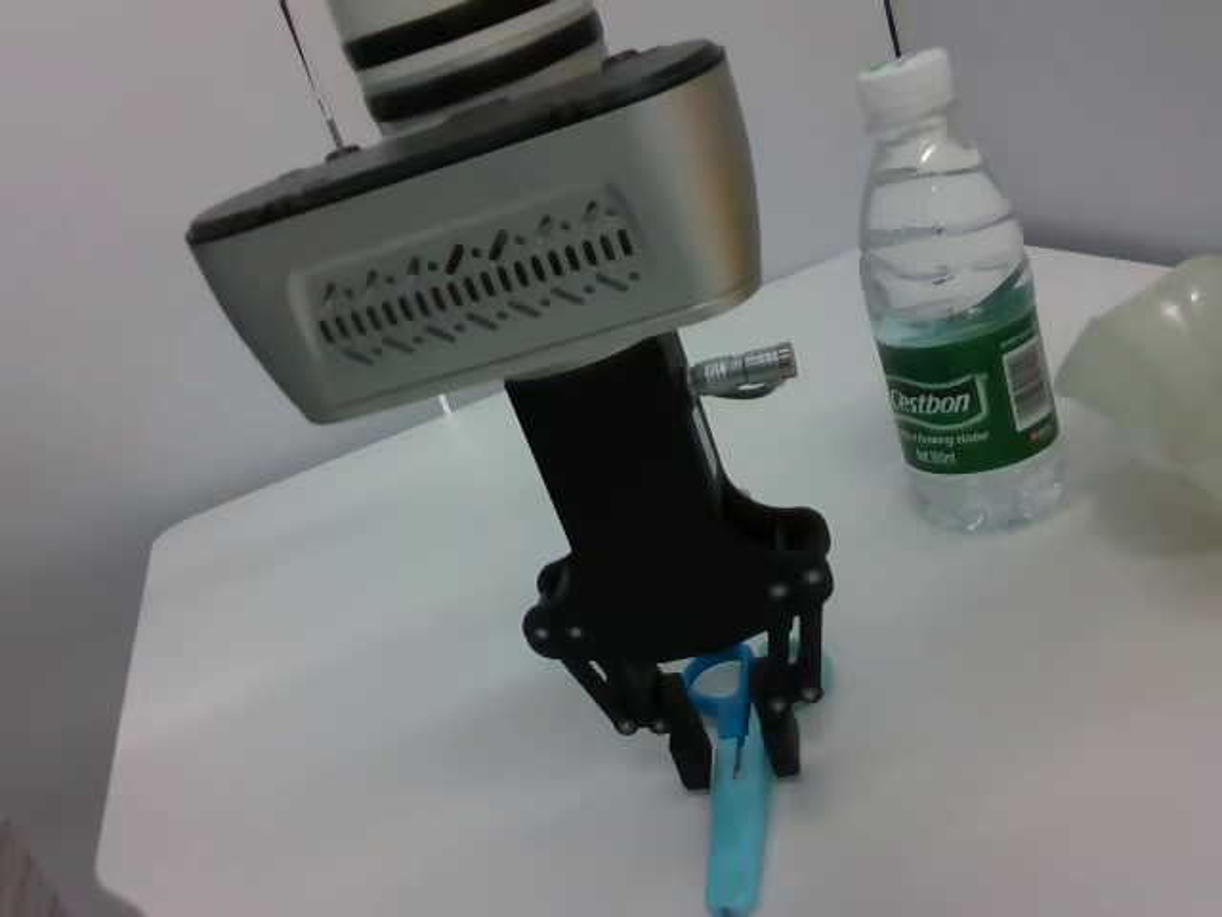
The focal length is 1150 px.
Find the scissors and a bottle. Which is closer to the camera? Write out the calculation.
Scissors: at (745, 768), depth ≈ 35.9 cm
Bottle: at (948, 285), depth ≈ 41.1 cm
Compare the depths: 35.9 < 41.1
Answer: scissors
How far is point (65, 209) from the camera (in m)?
0.723
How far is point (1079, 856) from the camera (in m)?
0.298
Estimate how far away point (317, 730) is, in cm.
47.3
